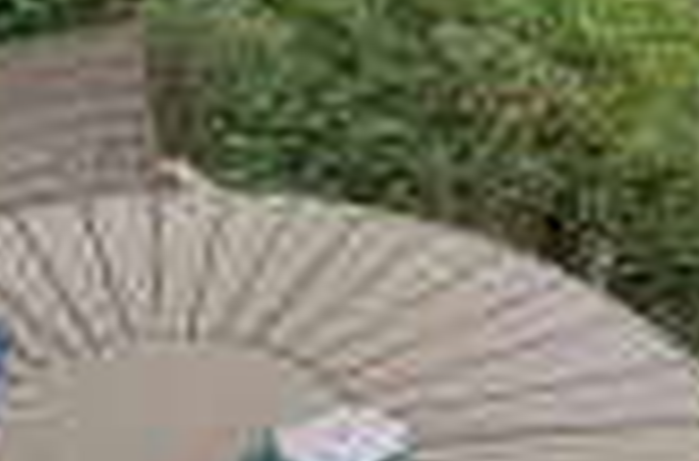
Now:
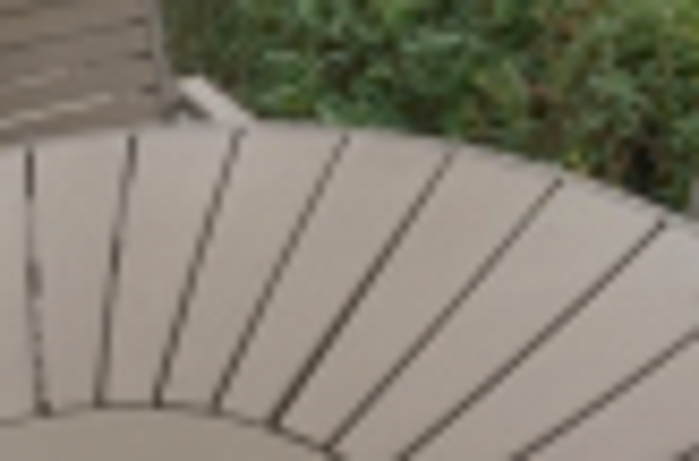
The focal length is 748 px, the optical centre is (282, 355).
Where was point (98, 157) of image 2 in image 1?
[132, 211]
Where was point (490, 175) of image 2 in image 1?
[387, 226]
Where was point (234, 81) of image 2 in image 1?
[196, 161]
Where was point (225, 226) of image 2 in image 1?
[222, 253]
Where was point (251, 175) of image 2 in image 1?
[235, 223]
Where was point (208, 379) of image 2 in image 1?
[220, 326]
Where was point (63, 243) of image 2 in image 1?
[123, 260]
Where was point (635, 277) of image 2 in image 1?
[471, 281]
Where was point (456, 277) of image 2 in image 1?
[359, 281]
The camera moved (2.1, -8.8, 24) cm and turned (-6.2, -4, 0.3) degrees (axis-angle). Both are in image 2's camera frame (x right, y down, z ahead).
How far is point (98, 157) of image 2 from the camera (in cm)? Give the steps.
Match in image 1: (132, 211)
Lens distortion: too large to triangulate
Depth ~ 45.3 cm
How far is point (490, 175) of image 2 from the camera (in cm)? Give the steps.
Match in image 1: (387, 226)
Lens distortion: too large to triangulate
Depth ~ 43.2 cm
